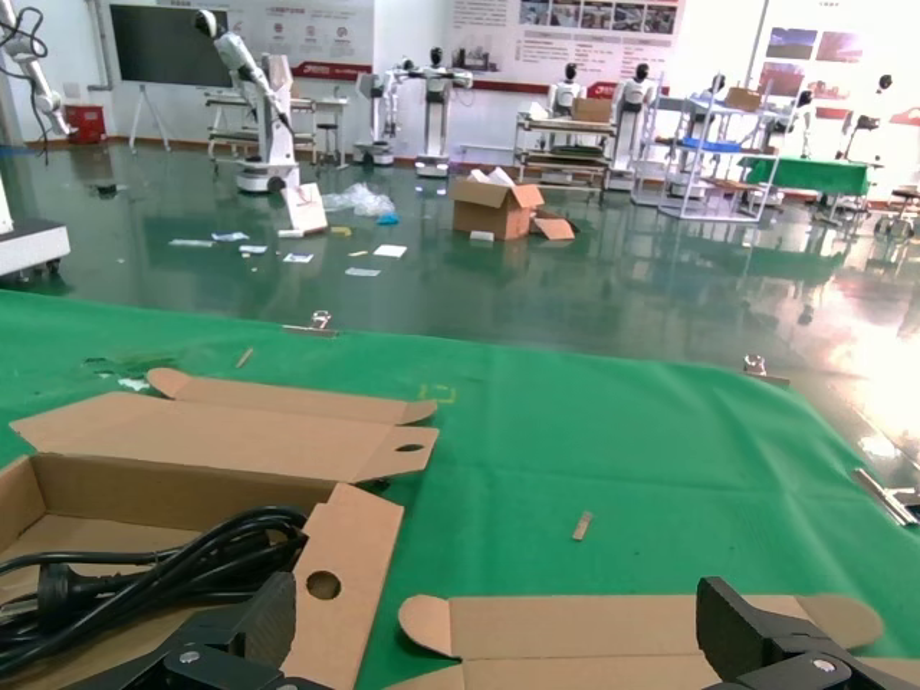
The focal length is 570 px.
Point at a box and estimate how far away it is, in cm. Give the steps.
Pixel: (496, 209)
Edge pixels: (455, 207), (530, 214)
Size in pixels = √((530 − 455)² + (214 − 207)²) = 75 px
Actual size ≈ 56.1 cm
Distance from the camera = focal length × actual size ÷ size in pixels = 570 × 56.1 ÷ 75 = 426.4 cm
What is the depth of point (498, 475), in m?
0.50
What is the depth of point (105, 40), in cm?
532.8
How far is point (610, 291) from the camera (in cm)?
330.9
